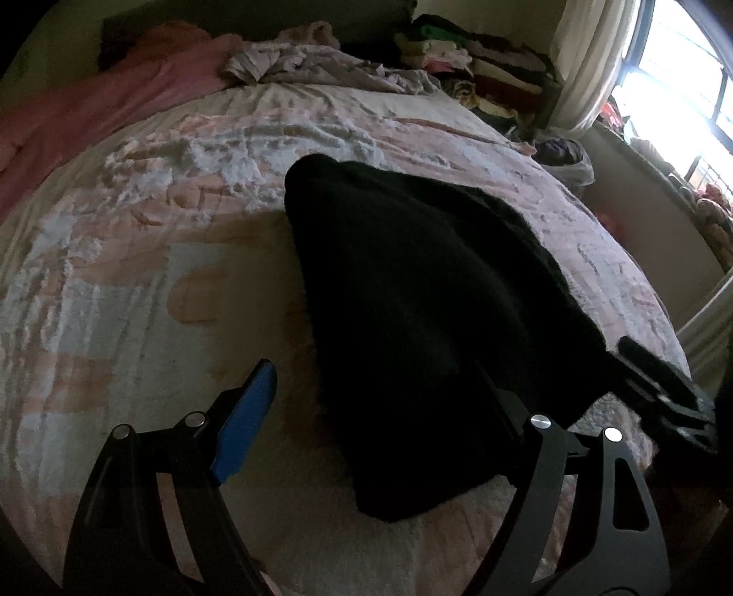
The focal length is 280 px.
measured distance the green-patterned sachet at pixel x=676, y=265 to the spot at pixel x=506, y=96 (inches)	no green-patterned sachet visible
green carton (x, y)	not in this picture
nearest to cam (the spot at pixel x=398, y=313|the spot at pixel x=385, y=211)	spot at pixel x=398, y=313
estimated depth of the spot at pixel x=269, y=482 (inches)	4
